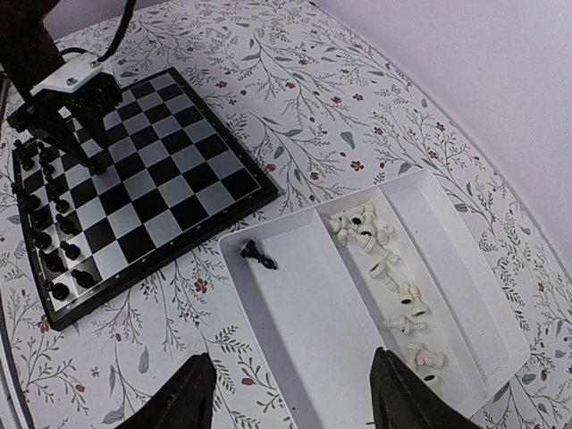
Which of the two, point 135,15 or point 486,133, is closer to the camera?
point 486,133

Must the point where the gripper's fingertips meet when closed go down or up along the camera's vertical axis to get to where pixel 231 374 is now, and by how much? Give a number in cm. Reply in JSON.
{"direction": "down", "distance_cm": 9.4}

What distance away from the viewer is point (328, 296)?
0.291m

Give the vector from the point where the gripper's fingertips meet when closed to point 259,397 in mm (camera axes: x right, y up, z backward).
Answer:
(-26, -114, -146)

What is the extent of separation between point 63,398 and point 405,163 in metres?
0.493

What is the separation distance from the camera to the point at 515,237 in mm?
360

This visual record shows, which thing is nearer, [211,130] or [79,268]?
[79,268]

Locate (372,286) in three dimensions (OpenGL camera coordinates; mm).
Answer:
(87, -76, -301)

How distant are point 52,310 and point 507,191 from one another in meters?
0.623

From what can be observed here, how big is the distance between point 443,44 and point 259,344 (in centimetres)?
53.4

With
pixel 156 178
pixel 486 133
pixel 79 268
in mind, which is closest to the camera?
pixel 79 268

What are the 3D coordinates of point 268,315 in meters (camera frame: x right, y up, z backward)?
(-0.018, -0.097, -0.276)

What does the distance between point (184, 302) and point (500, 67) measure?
538mm

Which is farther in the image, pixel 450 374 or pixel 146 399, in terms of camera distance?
pixel 450 374

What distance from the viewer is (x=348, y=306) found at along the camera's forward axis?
0.288 m

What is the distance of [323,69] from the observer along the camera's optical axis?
475 millimetres

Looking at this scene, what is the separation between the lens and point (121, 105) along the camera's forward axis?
1.197 ft

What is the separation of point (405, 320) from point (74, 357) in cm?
33.6

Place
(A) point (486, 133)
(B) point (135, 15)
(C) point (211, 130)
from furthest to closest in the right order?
(B) point (135, 15) → (A) point (486, 133) → (C) point (211, 130)

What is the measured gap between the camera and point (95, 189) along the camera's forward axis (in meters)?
0.299

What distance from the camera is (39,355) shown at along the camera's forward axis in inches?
8.60

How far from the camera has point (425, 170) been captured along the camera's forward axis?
0.352 meters

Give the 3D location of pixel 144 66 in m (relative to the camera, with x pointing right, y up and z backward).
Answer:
(-0.242, 0.246, -0.436)

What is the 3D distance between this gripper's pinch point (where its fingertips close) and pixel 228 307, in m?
0.196

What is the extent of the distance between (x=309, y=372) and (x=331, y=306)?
0.068 meters

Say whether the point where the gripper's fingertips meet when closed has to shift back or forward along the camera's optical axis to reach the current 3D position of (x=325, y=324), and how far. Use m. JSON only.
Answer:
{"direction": "forward", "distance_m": 0.184}

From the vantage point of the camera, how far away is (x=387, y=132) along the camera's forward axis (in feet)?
1.370
